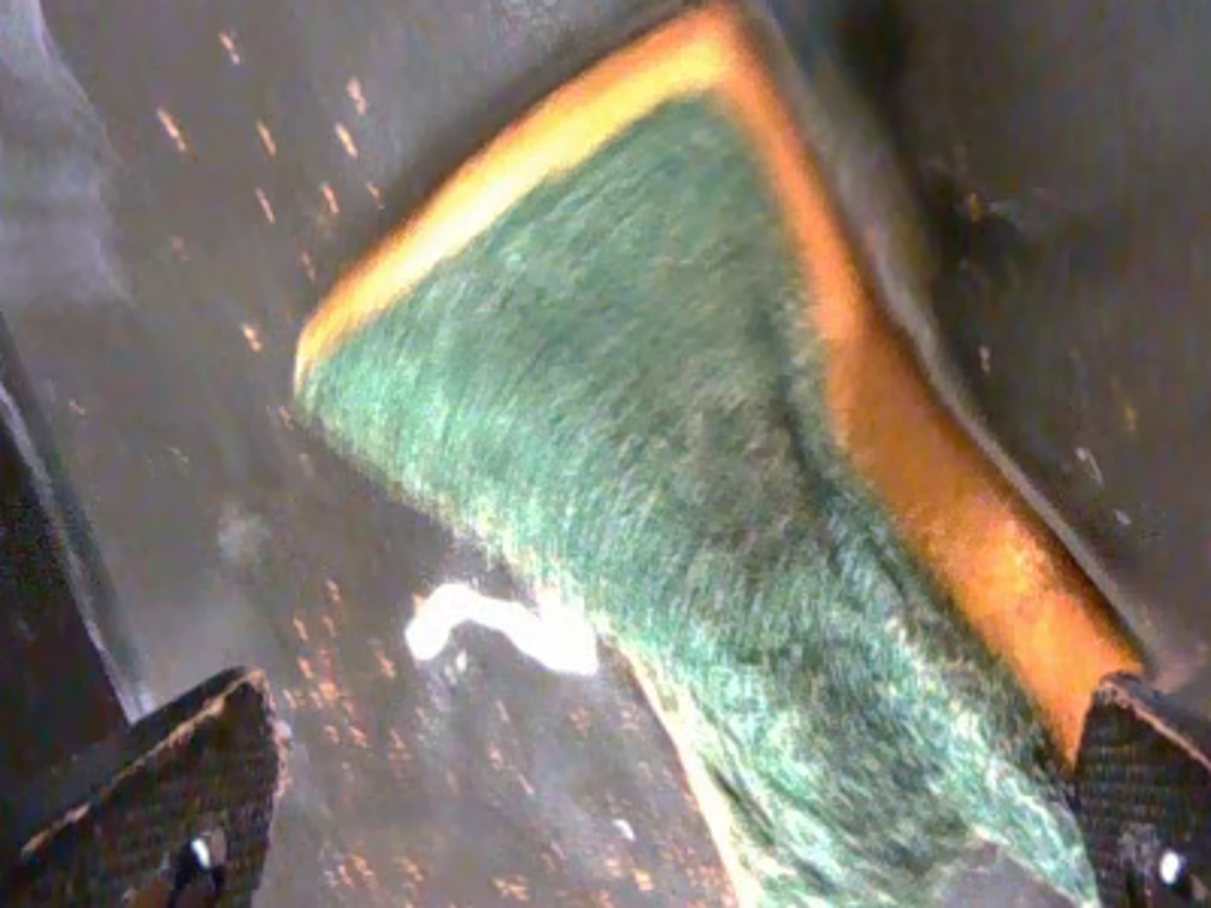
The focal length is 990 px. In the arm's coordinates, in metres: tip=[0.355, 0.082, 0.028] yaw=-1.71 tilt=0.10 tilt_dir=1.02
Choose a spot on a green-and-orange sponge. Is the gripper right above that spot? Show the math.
Green-and-orange sponge: pixel (682, 434)
Where the gripper would land: (687, 603)
Gap right in the image ≈ -0.002 m
Gap up in the image ≈ 0.019 m
Image right, in the arm's axes = (cos(yaw), sin(yaw)) = (cos(-1.71), sin(-1.71)) = (-0.139, -0.990)
Image up, in the arm's axes = (-sin(yaw), cos(yaw)) = (0.990, -0.139)
Move = gap right · image right + gap up · image up = -0.002 · (-0.139, -0.990) + 0.019 · (0.990, -0.139) = (0.019, -0.001) m
Goal = tip + move = (0.355, 0.082) + (0.019, -0.001) = (0.374, 0.081) m
Distance to move = √(0.019² + (-0.001)²) = 0.019 m
Lined up (within 0.02 m)? 0.019 < 0.02, so yes
